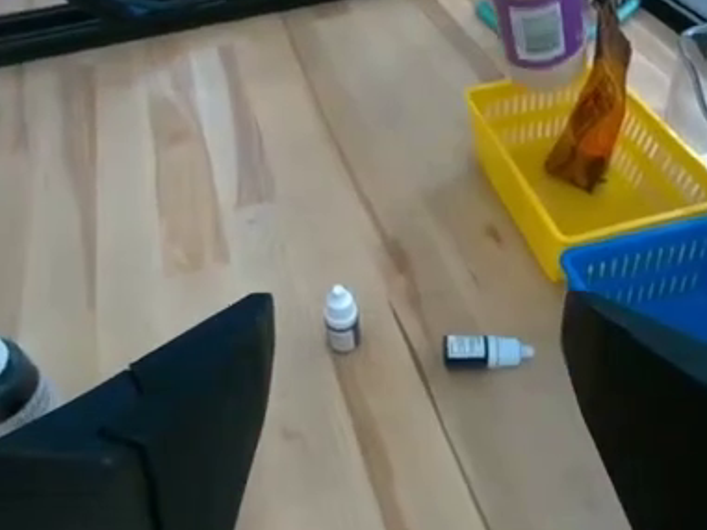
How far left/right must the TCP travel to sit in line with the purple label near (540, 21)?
Right 2.9 inches
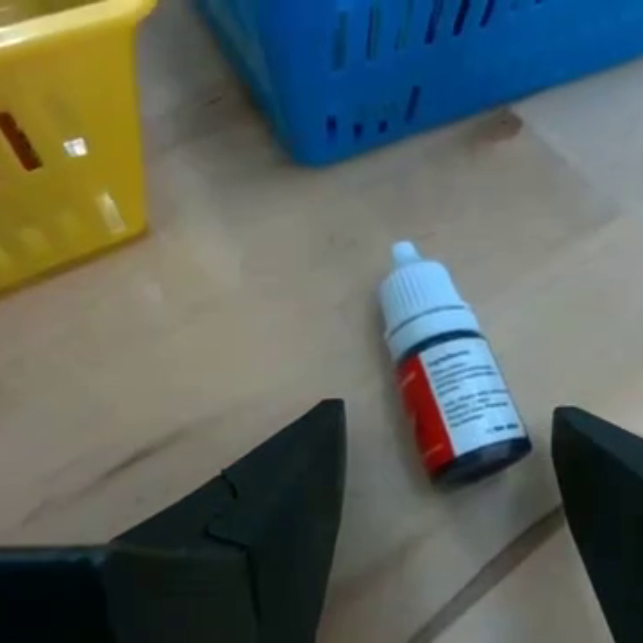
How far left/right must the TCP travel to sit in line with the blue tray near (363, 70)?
Left 0.7 inches
